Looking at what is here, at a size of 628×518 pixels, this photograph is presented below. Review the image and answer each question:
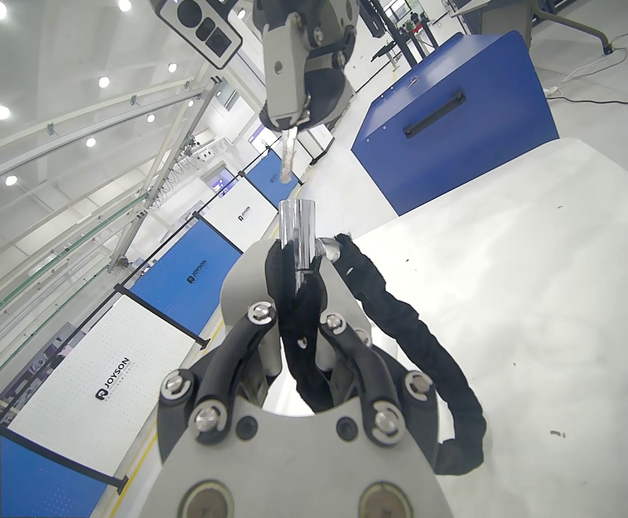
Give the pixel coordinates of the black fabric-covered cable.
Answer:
[417, 334]

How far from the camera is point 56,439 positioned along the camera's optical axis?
177.4 cm

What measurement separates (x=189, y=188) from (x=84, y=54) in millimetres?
3033

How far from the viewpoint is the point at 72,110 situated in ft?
10.859

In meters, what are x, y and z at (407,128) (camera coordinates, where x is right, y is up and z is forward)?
(0.263, 0.329, 0.562)

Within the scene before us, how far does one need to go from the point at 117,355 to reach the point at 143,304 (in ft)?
1.805

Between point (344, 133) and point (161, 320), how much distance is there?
6132mm

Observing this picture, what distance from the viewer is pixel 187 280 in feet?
9.839

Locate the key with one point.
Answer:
(288,157)

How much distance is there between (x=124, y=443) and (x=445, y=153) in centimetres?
324.7

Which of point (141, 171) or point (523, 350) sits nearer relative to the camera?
point (523, 350)

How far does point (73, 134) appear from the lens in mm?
3343

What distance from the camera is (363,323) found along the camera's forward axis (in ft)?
0.303

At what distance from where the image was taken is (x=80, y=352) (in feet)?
6.651

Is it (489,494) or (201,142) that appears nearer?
(489,494)

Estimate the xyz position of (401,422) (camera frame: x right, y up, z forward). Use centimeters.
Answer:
(2.6, -4.2, 6.0)

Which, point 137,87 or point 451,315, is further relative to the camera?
point 137,87

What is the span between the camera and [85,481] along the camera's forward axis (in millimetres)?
1990

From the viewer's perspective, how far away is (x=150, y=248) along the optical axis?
537.0 cm
